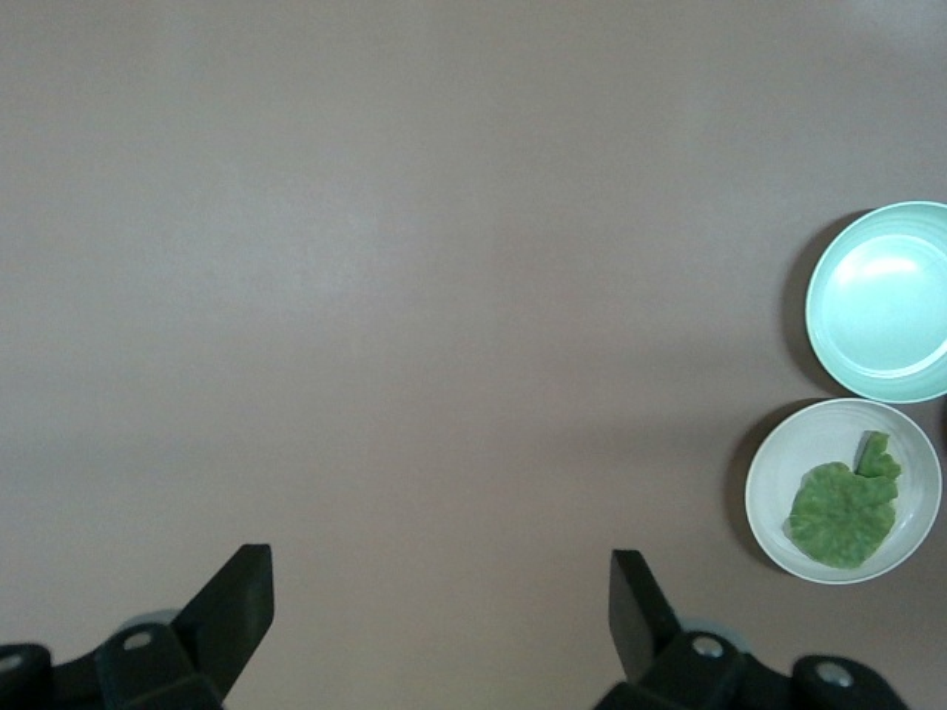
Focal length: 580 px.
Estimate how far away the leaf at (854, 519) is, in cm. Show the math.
True size ≈ 10.1 cm
Edges: (794, 501), (888, 530)
Apparent size = sqrt((888 - 794)^2 + (530 - 501)^2) = 98 px
Distance from the camera = focal length * true size / apparent size = 580 * 10.1 / 98 = 59.8 cm
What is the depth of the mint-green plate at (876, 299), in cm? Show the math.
True size ≈ 18.8 cm
Edges: (875, 210), (875, 400)
Apparent size = 400 - 210 = 190 px
Distance from the camera = focal length * true size / apparent size = 580 * 18.8 / 190 = 57.4 cm
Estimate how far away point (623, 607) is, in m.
0.14
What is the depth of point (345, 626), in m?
0.64
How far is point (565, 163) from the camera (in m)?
0.57
